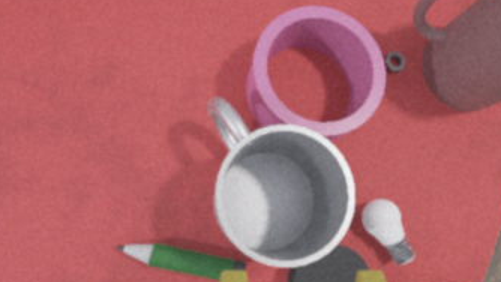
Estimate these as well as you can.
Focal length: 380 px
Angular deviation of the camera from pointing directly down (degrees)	13
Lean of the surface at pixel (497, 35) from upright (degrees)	0
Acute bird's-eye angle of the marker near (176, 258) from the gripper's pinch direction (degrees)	13
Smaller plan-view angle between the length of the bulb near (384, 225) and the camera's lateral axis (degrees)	60
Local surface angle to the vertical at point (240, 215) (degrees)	90
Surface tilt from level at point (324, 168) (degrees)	90
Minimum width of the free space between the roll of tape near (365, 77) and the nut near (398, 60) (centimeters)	2.6
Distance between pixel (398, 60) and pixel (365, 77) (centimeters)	5.9
